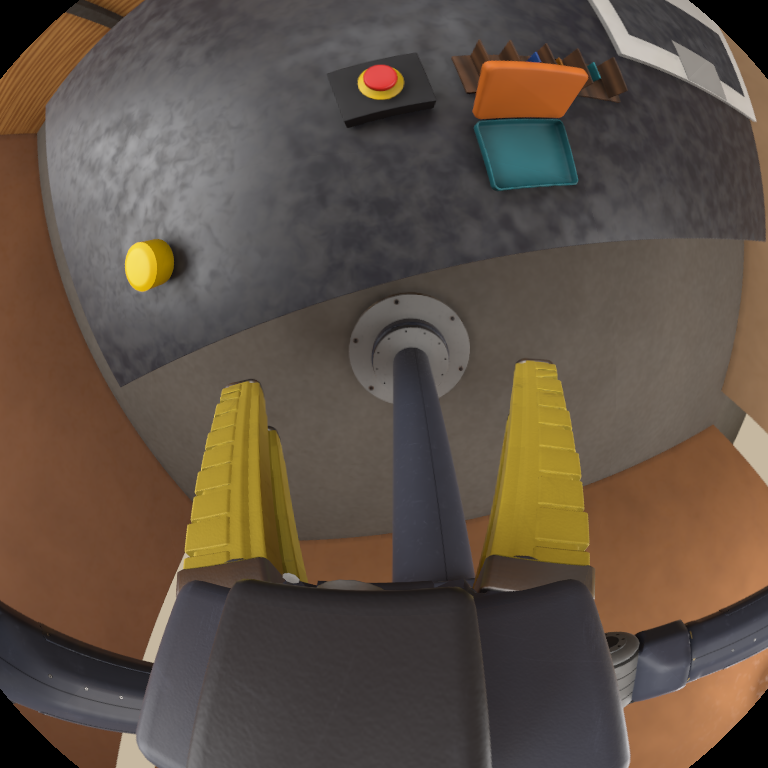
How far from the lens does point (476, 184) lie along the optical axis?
1.229 feet

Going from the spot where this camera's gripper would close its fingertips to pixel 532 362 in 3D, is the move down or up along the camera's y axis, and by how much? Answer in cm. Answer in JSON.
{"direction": "up", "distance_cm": 2.1}

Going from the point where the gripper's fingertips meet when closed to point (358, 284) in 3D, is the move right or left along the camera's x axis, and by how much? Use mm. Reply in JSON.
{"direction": "left", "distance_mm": 44}

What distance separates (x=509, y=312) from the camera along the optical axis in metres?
1.22

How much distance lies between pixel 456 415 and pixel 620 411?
115.2cm

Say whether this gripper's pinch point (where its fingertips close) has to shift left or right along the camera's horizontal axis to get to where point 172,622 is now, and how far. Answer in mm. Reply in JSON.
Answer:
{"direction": "left", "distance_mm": 46}

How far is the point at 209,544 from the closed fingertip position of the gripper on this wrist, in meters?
0.10

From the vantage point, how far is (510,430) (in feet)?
0.29

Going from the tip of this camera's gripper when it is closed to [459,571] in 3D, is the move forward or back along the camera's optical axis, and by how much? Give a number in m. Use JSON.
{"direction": "forward", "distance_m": 0.254}

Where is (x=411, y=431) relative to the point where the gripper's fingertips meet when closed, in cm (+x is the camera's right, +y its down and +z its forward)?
(6.6, 10.7, 57.6)

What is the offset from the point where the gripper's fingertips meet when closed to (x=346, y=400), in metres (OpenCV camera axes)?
(-0.190, 0.072, 1.329)

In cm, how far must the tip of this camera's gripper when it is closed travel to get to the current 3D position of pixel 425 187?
39.7

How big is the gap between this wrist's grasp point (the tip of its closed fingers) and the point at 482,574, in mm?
103

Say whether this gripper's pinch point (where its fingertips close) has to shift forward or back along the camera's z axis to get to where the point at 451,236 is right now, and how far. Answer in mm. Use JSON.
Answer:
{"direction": "forward", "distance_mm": 274}

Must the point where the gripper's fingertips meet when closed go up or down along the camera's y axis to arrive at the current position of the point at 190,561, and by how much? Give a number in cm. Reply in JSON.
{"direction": "down", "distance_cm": 3.3}

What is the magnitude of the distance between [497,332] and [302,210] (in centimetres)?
108.6

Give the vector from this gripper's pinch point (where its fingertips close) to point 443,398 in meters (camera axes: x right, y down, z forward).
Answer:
(0.295, 0.062, 1.308)

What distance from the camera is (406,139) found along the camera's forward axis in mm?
343

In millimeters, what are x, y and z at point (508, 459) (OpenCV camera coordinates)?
(36, 22, 78)

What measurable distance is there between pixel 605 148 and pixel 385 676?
2.196ft
